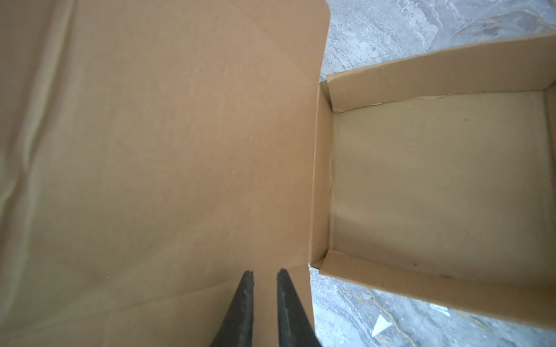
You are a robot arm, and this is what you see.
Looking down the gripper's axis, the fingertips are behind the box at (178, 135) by 0.015 m.
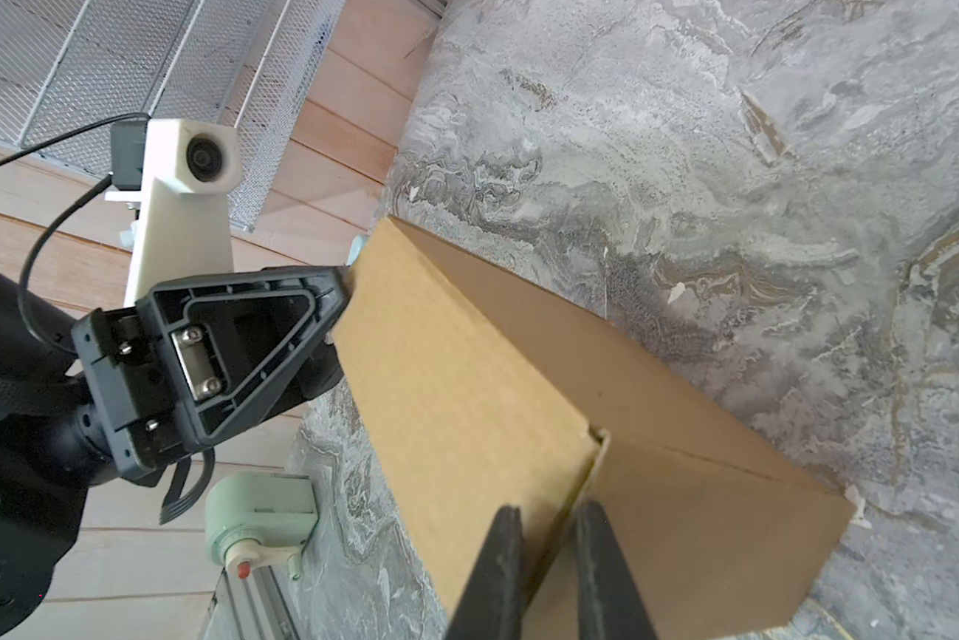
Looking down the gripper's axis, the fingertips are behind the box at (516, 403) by 0.022 m.
